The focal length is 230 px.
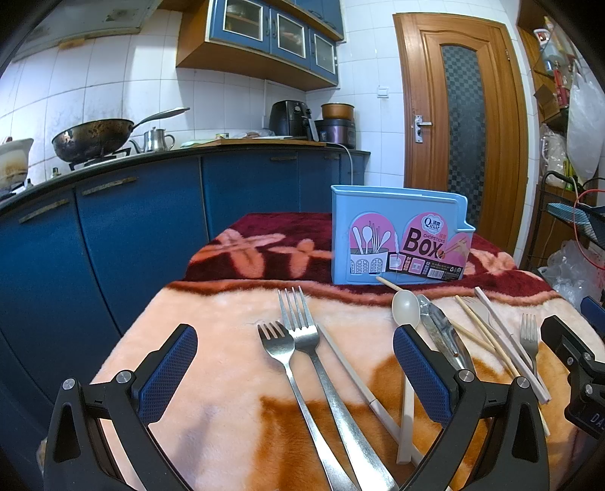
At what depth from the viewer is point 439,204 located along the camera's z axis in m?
0.218

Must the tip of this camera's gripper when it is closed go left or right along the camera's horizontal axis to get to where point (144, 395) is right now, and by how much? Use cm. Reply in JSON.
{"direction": "left", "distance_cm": 5.1}

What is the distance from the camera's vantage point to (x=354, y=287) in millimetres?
255

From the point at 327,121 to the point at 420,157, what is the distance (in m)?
0.626

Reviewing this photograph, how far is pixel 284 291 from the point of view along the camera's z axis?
24.6cm

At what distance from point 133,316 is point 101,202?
1.089 ft

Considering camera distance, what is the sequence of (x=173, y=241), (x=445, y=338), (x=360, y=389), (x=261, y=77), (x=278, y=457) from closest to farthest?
(x=278, y=457) → (x=360, y=389) → (x=445, y=338) → (x=173, y=241) → (x=261, y=77)

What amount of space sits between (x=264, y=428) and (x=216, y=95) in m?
1.413

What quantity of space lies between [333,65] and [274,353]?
1.847 metres

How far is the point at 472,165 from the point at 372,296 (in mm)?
1396

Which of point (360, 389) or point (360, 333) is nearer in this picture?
point (360, 389)

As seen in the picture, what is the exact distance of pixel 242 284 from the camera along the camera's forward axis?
0.851ft

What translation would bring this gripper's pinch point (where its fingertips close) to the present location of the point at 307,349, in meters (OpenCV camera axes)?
(0.008, 0.036, 0.042)

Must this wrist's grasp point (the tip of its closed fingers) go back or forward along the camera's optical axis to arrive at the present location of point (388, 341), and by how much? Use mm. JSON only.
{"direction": "forward", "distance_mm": 44}

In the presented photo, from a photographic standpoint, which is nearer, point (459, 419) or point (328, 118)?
point (459, 419)

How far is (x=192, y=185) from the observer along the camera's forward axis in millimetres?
607

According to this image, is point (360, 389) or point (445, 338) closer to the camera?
point (360, 389)

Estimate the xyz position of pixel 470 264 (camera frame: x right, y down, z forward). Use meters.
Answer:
(0.283, 0.010, 0.306)

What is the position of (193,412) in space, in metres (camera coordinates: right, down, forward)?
(-0.068, 0.101, 0.117)

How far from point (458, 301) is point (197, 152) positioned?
0.689 m

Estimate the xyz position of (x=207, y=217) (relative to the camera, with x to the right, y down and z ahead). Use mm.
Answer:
(-278, -128, 680)

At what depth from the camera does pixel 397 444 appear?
0.308 feet

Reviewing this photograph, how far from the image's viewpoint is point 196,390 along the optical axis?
13.4 cm

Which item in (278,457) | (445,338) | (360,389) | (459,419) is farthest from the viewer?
(445,338)

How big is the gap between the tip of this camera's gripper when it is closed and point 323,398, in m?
0.059

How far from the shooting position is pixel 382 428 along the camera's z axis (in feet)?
0.349

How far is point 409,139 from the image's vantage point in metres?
1.206
